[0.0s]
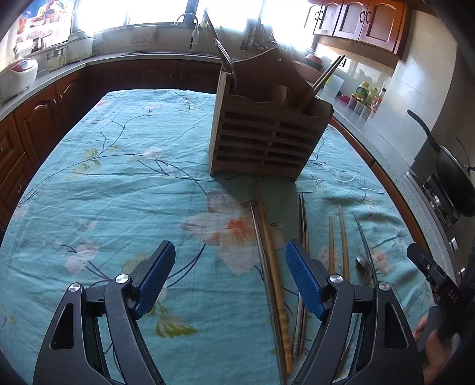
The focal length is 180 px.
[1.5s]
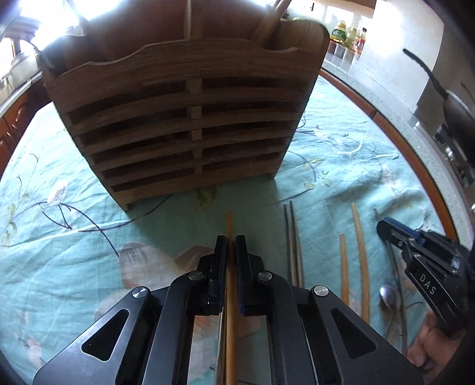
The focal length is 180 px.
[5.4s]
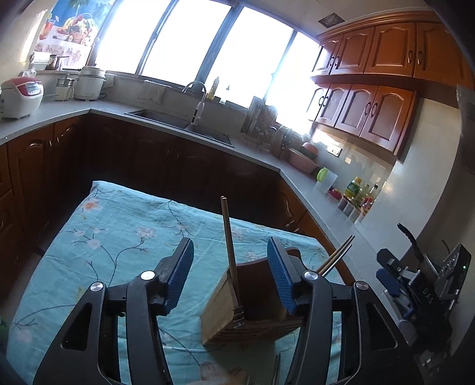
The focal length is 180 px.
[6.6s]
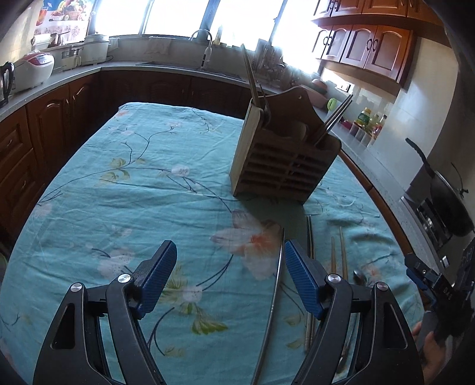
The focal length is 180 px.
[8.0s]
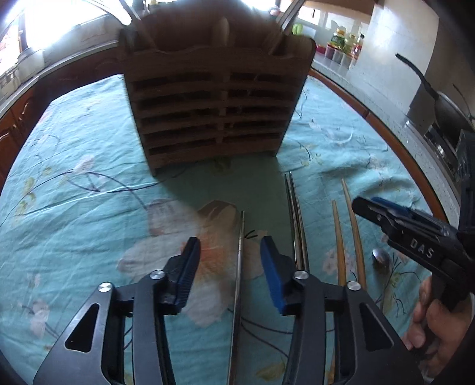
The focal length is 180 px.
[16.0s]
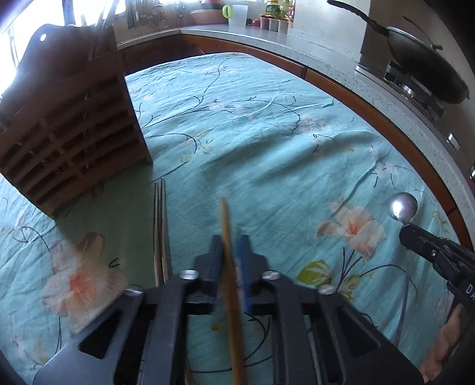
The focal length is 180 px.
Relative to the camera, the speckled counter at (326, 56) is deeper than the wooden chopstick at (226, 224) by 0.19 meters.
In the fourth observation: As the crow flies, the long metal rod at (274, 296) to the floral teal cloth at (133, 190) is 0.23 meters.
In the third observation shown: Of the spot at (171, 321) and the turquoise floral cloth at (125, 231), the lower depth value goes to the spot at (171, 321).
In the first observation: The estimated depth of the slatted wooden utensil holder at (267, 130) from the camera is 0.21 meters.
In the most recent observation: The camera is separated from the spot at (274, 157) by 0.17 meters.
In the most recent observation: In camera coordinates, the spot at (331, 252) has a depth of 0.12 meters.
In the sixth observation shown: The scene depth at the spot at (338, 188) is 0.15 meters.
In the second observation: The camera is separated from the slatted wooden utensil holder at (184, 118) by 0.09 meters.
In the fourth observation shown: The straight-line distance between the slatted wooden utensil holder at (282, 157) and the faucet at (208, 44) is 1.61 meters.
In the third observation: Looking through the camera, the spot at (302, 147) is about 1.57 meters away.
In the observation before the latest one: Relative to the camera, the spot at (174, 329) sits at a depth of 0.10 meters.
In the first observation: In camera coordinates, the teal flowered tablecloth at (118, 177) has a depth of 0.21 meters.
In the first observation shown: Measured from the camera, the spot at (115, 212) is 0.18 meters away.
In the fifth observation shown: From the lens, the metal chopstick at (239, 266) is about 0.13 meters away.
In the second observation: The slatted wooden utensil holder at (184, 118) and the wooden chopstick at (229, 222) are 0.08 meters apart.
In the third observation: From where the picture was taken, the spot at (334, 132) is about 1.35 meters away.
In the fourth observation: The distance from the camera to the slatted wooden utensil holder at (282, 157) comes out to 0.24 meters.
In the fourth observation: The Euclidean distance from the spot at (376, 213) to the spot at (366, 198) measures 0.06 meters.
